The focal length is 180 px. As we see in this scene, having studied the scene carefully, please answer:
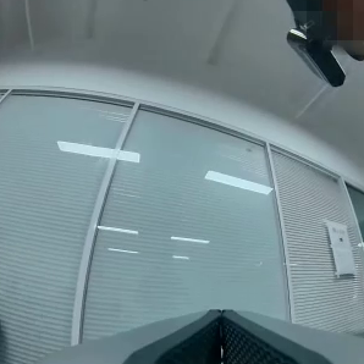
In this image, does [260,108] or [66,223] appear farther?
[260,108]

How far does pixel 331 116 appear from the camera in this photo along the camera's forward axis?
2.217 meters

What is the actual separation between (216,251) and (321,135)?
2300 mm

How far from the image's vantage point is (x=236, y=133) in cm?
147.5

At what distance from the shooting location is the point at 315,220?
119.9cm

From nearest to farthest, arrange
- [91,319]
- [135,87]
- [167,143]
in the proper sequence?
[91,319] < [167,143] < [135,87]

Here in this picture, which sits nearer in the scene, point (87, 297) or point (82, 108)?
point (87, 297)

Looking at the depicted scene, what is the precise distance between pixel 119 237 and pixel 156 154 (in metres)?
0.552

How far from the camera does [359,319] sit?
75.8 centimetres

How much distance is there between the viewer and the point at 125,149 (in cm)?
113.8

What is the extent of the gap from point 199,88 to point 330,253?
6.091ft

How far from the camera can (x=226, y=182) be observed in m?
1.174

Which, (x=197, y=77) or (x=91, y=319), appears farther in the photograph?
(x=197, y=77)

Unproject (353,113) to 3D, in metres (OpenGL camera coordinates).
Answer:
(2.484, 1.197, -2.072)

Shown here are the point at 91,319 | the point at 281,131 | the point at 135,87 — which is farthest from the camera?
the point at 281,131

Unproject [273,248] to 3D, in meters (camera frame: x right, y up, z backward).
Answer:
(0.549, -0.395, -0.975)

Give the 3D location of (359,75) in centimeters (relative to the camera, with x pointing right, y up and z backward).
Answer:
(221.3, 161.0, -168.9)

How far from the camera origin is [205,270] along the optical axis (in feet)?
2.725

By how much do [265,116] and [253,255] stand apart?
4.938ft

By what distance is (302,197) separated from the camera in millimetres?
1297

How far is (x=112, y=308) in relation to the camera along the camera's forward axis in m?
0.660

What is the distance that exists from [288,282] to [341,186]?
1.464m

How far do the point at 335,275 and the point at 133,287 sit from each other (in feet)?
4.568
